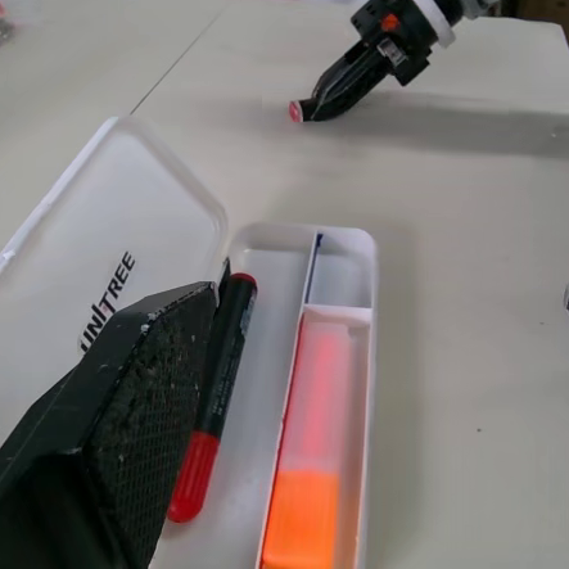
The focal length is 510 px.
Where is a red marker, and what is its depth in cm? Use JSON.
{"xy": [210, 402], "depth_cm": 22.4}
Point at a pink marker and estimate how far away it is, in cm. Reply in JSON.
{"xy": [314, 465], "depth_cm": 20.7}
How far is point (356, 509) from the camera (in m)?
0.206
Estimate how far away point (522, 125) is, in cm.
43.0
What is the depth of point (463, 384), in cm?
25.3
